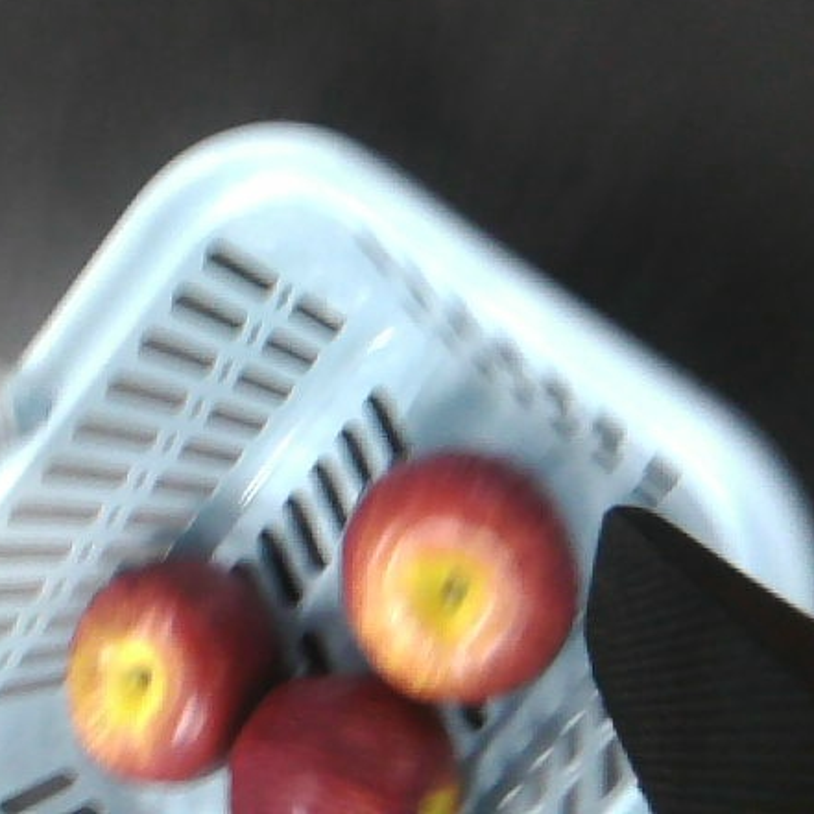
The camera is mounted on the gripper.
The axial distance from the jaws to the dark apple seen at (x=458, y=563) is 14 centimeters.
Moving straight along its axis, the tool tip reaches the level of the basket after 19 centimeters.
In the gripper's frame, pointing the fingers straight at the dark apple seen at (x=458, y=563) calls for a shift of 5 centimeters to the right and 10 centimeters down.
